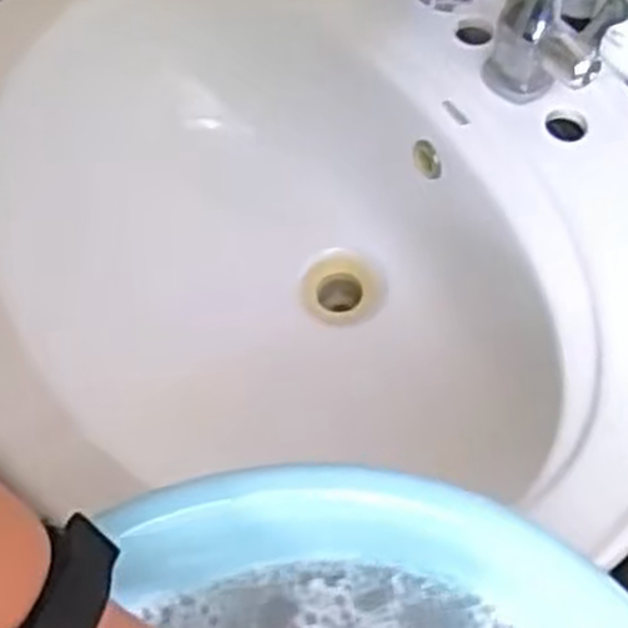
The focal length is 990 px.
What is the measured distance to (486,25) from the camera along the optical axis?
0.678 metres

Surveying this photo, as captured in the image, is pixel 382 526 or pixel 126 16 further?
pixel 126 16

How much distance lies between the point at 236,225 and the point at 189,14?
159 mm

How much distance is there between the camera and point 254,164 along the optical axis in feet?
2.418

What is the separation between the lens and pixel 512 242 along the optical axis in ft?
2.109

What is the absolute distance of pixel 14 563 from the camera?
11.58 inches

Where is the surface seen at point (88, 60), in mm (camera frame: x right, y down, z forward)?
(-161, -182, 716)

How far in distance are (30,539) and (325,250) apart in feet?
1.545

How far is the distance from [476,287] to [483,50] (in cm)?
16.4

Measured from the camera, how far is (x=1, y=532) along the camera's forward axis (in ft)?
0.953

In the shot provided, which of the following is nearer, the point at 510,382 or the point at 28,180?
the point at 510,382

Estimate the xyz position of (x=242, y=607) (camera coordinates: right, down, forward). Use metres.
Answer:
(-0.029, 0.122, 0.435)

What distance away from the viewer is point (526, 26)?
0.606 metres

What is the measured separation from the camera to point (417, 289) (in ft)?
2.325

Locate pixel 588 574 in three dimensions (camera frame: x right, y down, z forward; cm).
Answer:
(10.6, 10.0, 38.2)

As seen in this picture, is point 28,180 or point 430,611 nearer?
point 430,611

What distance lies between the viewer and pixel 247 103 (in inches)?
28.36

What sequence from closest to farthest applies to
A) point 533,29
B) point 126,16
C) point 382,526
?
point 382,526, point 533,29, point 126,16

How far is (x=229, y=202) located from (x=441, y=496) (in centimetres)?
39.7

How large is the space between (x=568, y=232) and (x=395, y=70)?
17.4cm

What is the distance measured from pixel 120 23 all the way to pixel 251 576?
43.8 centimetres

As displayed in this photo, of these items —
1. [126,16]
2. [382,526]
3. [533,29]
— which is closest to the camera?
[382,526]

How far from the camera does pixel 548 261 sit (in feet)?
2.048
